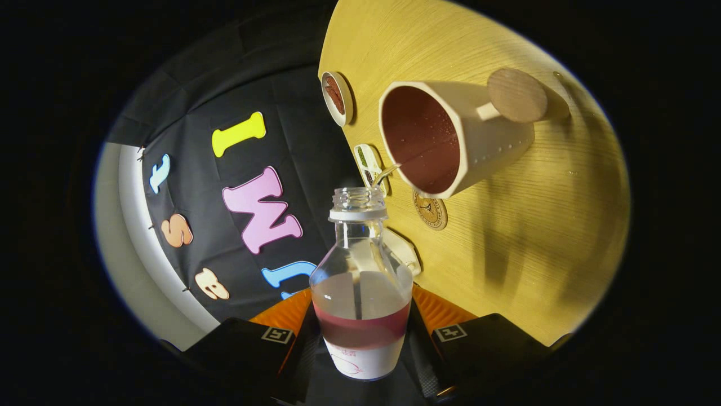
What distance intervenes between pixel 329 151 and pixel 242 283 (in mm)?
834

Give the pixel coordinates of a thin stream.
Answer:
(388, 171)

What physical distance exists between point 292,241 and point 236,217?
28.4 cm

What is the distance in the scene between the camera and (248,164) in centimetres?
64.5

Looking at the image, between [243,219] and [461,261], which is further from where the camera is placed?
[243,219]

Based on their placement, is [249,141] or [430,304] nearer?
[430,304]

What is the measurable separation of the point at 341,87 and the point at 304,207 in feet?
1.743

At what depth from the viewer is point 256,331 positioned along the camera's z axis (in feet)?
0.205

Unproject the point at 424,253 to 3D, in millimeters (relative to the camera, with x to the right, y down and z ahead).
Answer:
(158, 135, 475)

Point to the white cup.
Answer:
(450, 138)

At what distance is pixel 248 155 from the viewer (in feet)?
2.097

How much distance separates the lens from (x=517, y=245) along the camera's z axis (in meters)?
0.179

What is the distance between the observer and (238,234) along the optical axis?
0.670 meters

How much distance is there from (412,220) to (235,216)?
0.715 meters

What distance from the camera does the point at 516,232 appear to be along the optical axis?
17.6cm

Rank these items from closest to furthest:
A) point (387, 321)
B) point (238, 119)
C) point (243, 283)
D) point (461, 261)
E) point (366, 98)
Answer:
point (387, 321) < point (461, 261) < point (366, 98) < point (238, 119) < point (243, 283)

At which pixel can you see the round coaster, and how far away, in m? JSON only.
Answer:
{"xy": [431, 210], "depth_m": 0.351}

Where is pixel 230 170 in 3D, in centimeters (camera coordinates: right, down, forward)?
(-59.4, -19.9, 62.7)

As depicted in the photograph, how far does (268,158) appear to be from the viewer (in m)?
0.663

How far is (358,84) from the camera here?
0.366 metres

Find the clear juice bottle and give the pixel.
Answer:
[360, 282]

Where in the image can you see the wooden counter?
(535, 236)
